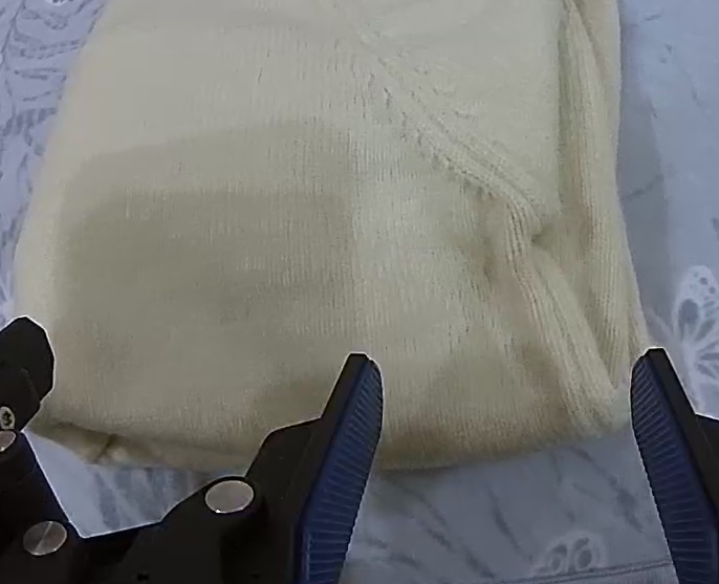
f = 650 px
Is it the folded cream sweater at (334, 189) or pixel (698, 472) that's farther from the camera?
The folded cream sweater at (334, 189) is deeper.
Need to know if pixel (184, 104) is further from the camera than pixel (339, 432). Reply YES or NO.
YES.
Q: distance between pixel (16, 340) and pixel (339, 432)? A rough figure will do.
Best guess: 8 centimeters.
What is the distance between the folded cream sweater at (334, 189) and pixel (184, 104), measured point to point? A rough figure will do.
7 centimeters or so.
